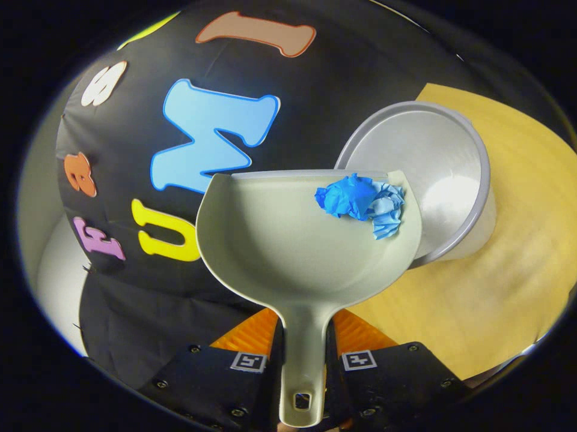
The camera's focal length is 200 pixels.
Q: Tell me the distance between the camera and the spot at pixel [260, 322]. (in cm) Just the number.
A: 10.9
Q: Depth-wise, the spot at pixel [214, 110] or the dustpan seen at [302, 240]: which comes first?
A: dustpan seen at [302, 240]
Q: what is distance of the spot at pixel [334, 238] to the camera
(in cm) Just the number.
A: 16.8
Q: What's the z-distance of the spot at pixel [213, 131] from the camera? (in cm) Just the number.
A: 38.0
Q: Is the spot at pixel [400, 363] less than 3 cm away from where the picture was taken? Yes or no?
A: No
Q: How far away from the viewer does the spot at pixel [294, 247] sit? (in cm) Just the number.
A: 16.8
Q: So how far away from us is the spot at pixel [131, 249] in this picture? (in cm) Just the number.
A: 50.5
